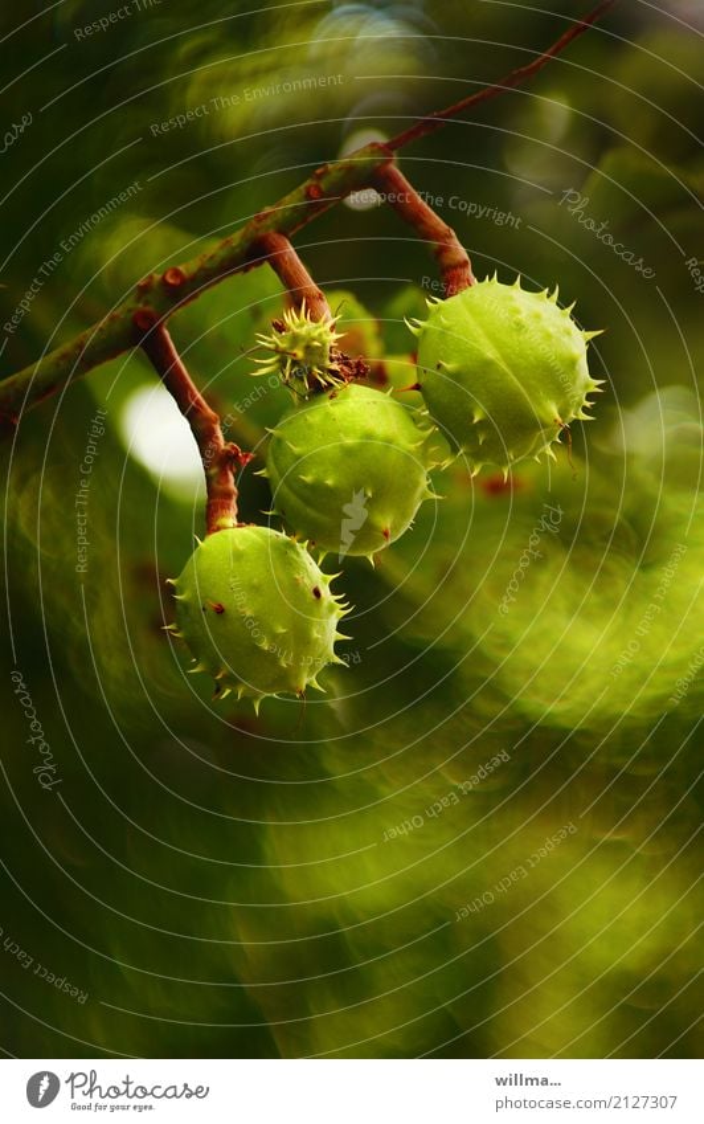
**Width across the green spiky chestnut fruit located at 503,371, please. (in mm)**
~47 mm

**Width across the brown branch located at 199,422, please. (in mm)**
~8 mm

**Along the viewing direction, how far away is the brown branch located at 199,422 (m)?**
~0.492 m

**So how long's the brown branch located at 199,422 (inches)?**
~2.5 in

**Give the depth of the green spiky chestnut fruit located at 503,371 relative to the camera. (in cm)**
~44.8 cm

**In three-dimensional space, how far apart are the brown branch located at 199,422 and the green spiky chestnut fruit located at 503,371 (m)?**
~0.092 m

